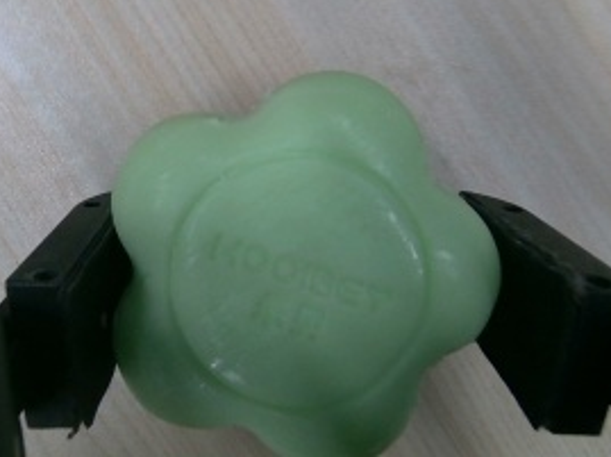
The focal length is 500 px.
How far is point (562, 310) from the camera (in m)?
0.067
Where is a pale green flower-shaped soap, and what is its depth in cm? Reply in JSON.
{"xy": [316, 280], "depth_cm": 6.7}
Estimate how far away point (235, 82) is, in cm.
11.0
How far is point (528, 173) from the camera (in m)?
0.114
